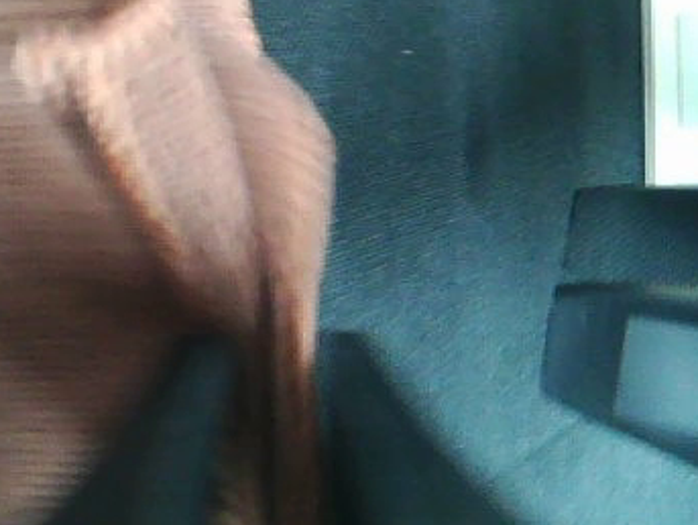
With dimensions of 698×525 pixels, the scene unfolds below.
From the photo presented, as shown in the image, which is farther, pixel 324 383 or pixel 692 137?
pixel 692 137

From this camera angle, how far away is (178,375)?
0.343ft

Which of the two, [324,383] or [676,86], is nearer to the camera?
[324,383]

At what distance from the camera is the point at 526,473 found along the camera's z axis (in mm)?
337

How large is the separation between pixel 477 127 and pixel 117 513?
22.4 cm

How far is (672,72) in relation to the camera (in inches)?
13.74

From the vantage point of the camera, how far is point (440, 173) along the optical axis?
28.0 cm

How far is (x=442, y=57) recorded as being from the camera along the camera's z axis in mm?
272

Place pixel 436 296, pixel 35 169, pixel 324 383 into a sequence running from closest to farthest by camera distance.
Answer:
1. pixel 324 383
2. pixel 35 169
3. pixel 436 296

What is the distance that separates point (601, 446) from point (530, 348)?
66 mm

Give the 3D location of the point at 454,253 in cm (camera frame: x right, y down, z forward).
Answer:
(3.0, -0.3, 29.1)

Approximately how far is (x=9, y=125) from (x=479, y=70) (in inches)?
6.33

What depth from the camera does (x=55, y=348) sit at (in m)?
0.168

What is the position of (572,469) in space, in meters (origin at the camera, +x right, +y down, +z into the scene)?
(0.075, 0.069, 0.361)

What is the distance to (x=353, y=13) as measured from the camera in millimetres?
242

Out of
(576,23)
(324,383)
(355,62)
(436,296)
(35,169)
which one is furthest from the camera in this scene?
(576,23)

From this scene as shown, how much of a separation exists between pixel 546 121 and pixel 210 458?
241 millimetres

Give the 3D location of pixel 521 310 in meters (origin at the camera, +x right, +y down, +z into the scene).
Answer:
(0.054, 0.014, 0.324)

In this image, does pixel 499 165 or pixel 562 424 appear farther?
pixel 562 424

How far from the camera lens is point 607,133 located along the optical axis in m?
0.348

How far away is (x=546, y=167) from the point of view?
0.322 metres

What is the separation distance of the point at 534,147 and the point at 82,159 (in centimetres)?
18.3
